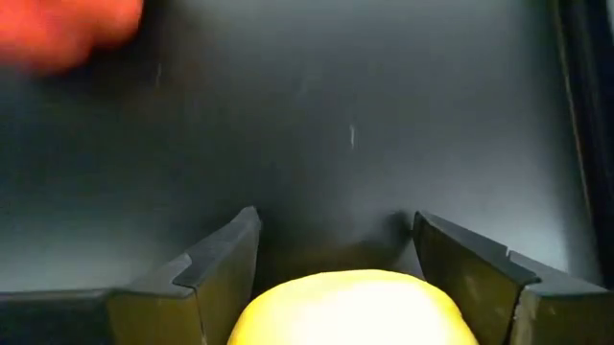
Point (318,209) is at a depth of 0.114 m.
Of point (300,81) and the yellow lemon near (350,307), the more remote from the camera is point (300,81).
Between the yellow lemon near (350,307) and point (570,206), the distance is 0.105 m.
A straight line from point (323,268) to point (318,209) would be 0.021 m long.
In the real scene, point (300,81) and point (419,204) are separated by 0.065 m, point to point.
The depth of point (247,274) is 0.090 m.
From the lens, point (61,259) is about 0.104 m away.
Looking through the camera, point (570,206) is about 0.119 m away.
